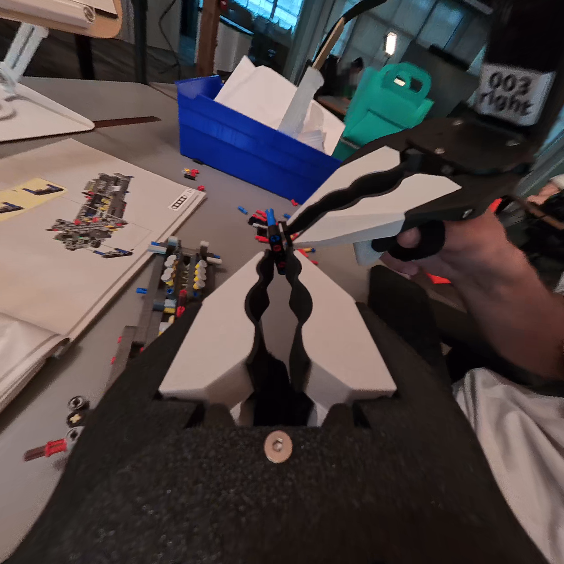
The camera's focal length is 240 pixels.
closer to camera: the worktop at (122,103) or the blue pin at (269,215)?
The blue pin is nearer the lens.
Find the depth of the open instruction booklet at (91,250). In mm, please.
222 millimeters or so.
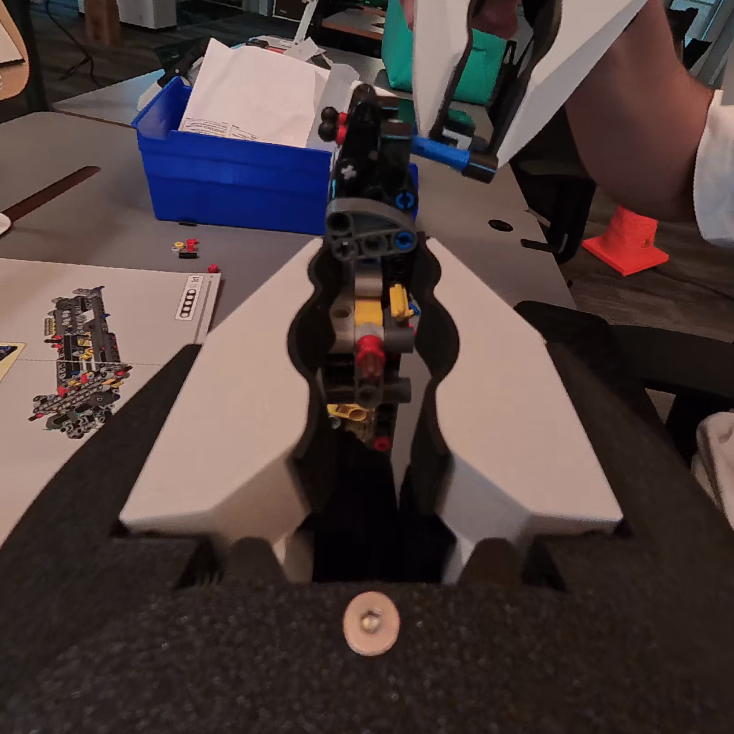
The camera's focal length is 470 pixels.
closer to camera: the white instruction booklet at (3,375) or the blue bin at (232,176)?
The white instruction booklet is nearer the lens.
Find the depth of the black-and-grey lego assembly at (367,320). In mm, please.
125 millimeters or so.
